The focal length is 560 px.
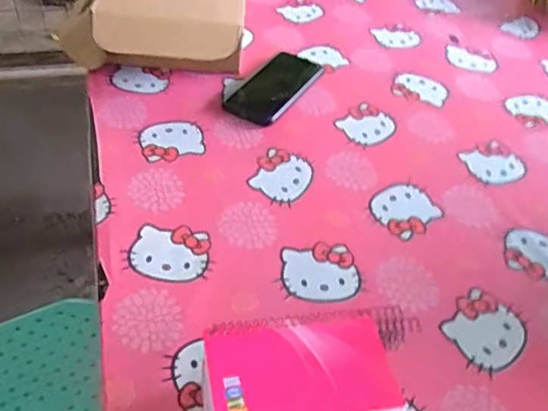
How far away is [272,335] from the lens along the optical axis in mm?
415

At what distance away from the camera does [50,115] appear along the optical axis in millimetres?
1508

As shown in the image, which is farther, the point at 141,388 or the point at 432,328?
the point at 432,328

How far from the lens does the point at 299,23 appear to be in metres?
0.95

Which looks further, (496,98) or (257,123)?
(496,98)

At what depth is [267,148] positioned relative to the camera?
2.320 ft

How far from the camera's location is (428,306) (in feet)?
1.83

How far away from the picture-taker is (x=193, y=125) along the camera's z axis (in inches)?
28.32

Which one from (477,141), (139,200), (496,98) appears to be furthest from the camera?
(496,98)

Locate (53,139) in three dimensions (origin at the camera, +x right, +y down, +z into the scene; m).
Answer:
(-0.612, -0.184, 1.552)

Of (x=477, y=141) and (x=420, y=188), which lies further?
(x=477, y=141)

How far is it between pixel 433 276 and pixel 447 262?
0.03m

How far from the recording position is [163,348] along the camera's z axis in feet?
1.62

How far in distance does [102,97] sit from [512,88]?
0.60 meters

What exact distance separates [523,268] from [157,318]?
38.8 centimetres

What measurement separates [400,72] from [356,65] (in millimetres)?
66

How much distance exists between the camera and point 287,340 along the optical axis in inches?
16.25

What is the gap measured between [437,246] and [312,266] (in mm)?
144

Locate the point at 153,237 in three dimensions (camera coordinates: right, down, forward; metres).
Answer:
(-0.126, 0.033, 0.585)

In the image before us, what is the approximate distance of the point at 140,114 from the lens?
2.373 ft

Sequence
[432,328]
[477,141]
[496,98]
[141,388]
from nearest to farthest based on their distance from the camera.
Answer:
[141,388] → [432,328] → [477,141] → [496,98]

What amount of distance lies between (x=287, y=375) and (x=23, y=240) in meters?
1.47

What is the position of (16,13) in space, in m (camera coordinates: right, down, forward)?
(-0.628, -0.470, 1.372)
